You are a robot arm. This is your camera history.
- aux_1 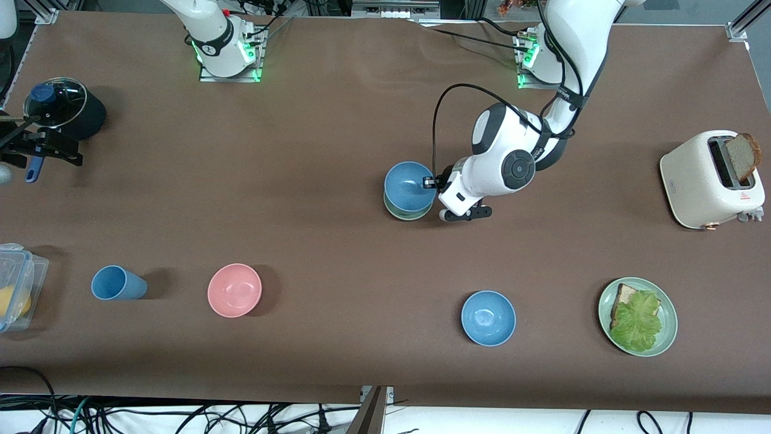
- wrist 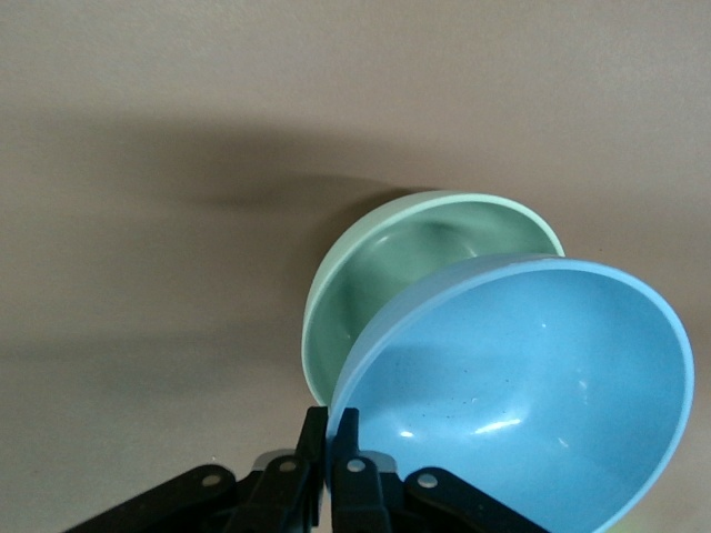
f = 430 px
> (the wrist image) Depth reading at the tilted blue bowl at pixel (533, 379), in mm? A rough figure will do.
Roughly 184 mm.
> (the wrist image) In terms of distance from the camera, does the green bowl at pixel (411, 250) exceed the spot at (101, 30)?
yes
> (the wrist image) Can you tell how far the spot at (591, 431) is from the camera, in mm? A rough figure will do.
Somewhere near 174 mm.
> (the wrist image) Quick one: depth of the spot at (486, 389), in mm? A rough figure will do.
187 mm from the camera.
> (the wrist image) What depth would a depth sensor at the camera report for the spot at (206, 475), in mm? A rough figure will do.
The spot at (206, 475) sits about 110 mm away.
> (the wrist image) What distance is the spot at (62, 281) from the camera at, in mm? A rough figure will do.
Close to 189 mm.
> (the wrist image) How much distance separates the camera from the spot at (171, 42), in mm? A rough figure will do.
It's roughly 160 mm from the lens.
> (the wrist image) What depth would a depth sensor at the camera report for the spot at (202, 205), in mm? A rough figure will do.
191 mm from the camera.
